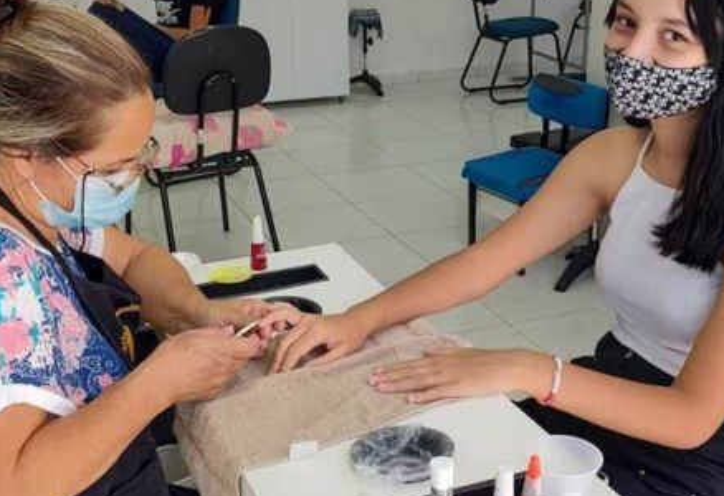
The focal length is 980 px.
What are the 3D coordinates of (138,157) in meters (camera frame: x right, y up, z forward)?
(-0.28, 0.11, 1.24)

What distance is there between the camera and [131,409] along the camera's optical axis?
1128mm

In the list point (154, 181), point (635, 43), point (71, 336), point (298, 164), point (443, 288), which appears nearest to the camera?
point (71, 336)

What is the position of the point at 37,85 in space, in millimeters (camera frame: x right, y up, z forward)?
(-365, 183, 1110)

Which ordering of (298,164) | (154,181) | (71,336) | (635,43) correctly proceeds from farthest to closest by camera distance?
(298,164) → (154,181) → (635,43) → (71,336)

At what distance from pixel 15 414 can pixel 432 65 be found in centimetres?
634

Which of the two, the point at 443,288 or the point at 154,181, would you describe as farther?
the point at 154,181

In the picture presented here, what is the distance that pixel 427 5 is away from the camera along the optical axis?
6.97 m

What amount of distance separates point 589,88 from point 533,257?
75.5 inches

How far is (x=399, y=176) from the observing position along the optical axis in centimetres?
496

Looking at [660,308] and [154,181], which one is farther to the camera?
[154,181]

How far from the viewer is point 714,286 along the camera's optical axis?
1.37m

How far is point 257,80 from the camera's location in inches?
143

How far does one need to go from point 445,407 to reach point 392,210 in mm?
3164

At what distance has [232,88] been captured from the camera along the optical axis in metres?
3.58

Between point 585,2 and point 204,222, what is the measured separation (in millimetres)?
3717

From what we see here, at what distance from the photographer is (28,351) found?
1051 mm

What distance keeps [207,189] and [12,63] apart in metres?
3.78

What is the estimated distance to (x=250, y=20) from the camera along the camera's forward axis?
6090mm

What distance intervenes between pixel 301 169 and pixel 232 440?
394 cm

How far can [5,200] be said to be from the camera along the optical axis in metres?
1.15

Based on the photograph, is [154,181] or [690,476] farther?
[154,181]

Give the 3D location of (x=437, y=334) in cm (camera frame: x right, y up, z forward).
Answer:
(12, -13, 152)
